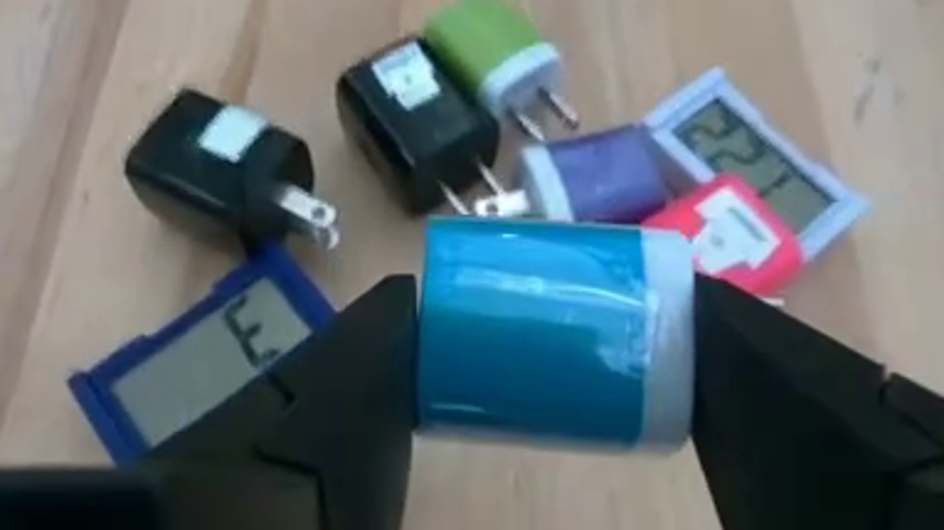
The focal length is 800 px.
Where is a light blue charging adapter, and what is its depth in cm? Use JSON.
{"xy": [550, 334], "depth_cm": 9.6}
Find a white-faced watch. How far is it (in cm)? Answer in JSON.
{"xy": [740, 146], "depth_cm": 23.9}
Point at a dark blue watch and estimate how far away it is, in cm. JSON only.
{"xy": [205, 341], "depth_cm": 20.3}
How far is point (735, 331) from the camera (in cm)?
8.5
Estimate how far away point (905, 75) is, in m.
0.271
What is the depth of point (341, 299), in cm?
22.2
